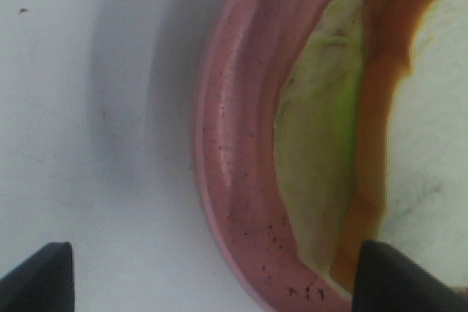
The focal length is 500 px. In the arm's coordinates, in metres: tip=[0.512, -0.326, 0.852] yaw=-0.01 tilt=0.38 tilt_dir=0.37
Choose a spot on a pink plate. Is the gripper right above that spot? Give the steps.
Pink plate: at (231, 179)
Going straight down, the gripper lands at: (130, 174)
Gap right in the image ≈ 0.043 m
Gap up in the image ≈ -0.004 m
Image right, in the arm's axes = (cos(yaw), sin(yaw)) = (cos(-0.01), sin(-0.01)) = (1.000, -0.010)
Image up, in the arm's axes = (-sin(yaw), cos(yaw)) = (0.010, 1.000)
Move = gap right × image right + gap up × image up = 0.043 × (1.000, -0.010) + (-0.004) × (0.010, 1.000) = (0.043, -0.004) m
Target = tip + move = (0.512, -0.326) + (0.043, -0.004) = (0.555, -0.330) m
Length of the move = √(0.043² + (-0.004)²) = 0.043 m
Lined up (within 0.02 m)? 0.043 ≥ 0.02, so no
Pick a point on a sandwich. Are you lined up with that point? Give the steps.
Sandwich: at (407, 148)
Going straight down, the gripper lands at: (130, 174)
Gap right in the image ≈ 0.098 m
Gap up in the image ≈ 0.015 m
Image right, in the arm's axes = (cos(yaw), sin(yaw)) = (cos(-0.01), sin(-0.01)) = (1.000, -0.010)
Image up, in the arm's axes = (-sin(yaw), cos(yaw)) = (0.010, 1.000)
Move = gap right × image right + gap up × image up = 0.098 × (1.000, -0.010) + 0.015 × (0.010, 1.000) = (0.098, 0.014) m
Target = tip + move = (0.512, -0.326) + (0.098, 0.014) = (0.610, -0.312) m
Length of the move = √(0.098² + 0.014²) = 0.099 m
Lined up (within 0.02 m)? 0.099 ≥ 0.02, so no
